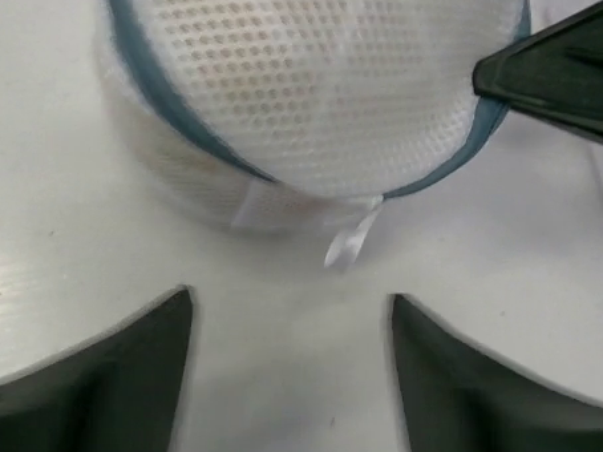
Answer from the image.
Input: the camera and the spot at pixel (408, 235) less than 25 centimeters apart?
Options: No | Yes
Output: No
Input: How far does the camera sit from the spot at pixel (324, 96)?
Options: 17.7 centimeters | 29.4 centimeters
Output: 17.7 centimeters
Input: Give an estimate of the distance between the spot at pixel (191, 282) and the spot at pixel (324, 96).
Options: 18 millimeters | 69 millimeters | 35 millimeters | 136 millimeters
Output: 136 millimeters
